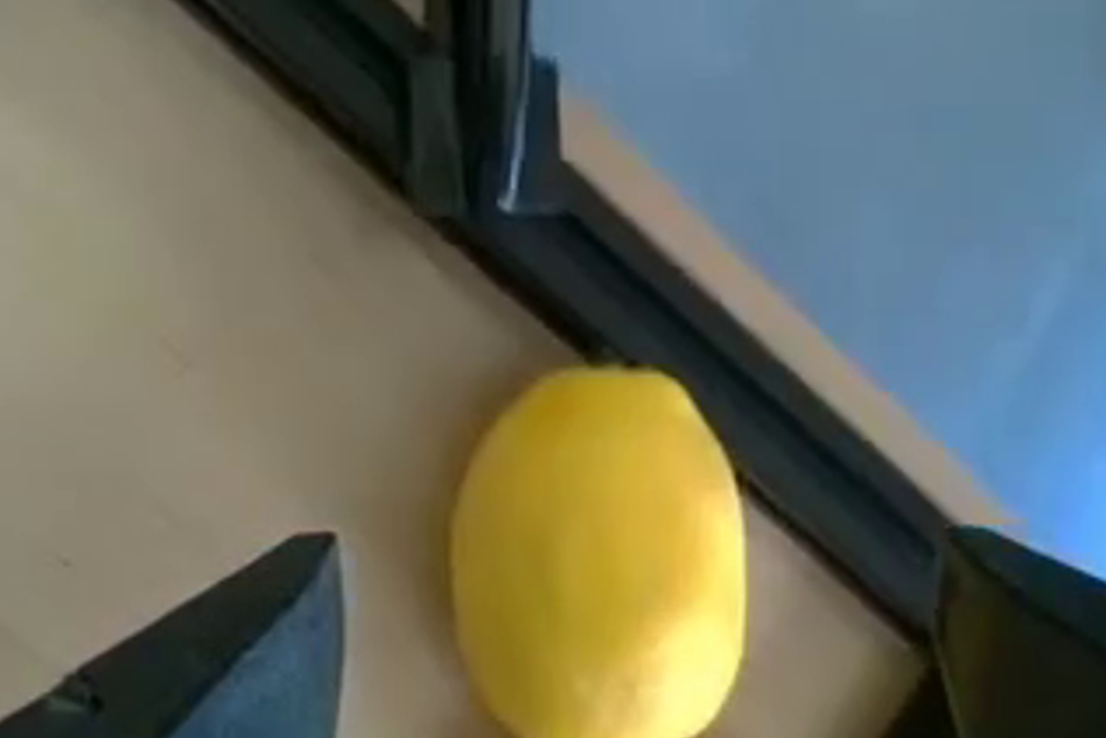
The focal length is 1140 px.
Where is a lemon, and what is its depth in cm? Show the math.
Location: (600, 508)
Edge pixels: (453, 573), (743, 573)
Span in pixels = 743 − 453 = 290 px
True span ≈ 4.9 cm
Depth = focal length × true span ÷ span in pixels = 1140 × 4.9 ÷ 290 = 19.3 cm
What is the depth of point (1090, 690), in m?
0.080
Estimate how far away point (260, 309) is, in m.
0.197
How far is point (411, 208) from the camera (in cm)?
20.4
